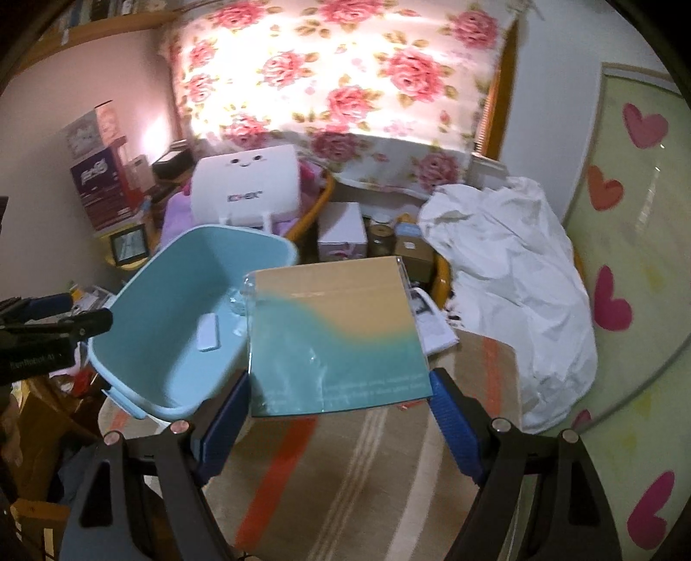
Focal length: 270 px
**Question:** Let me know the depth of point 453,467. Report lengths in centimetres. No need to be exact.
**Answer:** 34

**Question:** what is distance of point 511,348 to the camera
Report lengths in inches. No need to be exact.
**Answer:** 20

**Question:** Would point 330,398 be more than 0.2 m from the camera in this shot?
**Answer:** no

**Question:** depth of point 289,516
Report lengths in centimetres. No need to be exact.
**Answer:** 29

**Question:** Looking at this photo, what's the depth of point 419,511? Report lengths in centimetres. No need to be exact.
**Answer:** 29

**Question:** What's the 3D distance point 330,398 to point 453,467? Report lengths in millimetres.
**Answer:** 382

